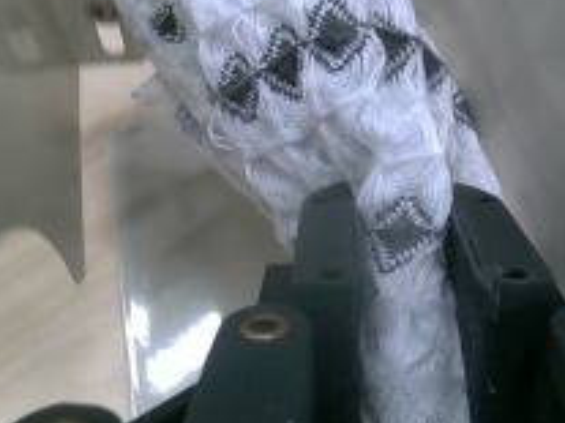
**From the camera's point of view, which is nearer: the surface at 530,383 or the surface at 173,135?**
The surface at 530,383 is nearer.

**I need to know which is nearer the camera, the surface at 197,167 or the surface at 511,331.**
The surface at 511,331 is closer to the camera.

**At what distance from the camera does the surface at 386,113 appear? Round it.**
Estimated at 9 centimetres.

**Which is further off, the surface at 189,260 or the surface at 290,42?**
The surface at 189,260 is deeper.

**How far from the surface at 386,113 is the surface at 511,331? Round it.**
Roughly 4 centimetres in a straight line.

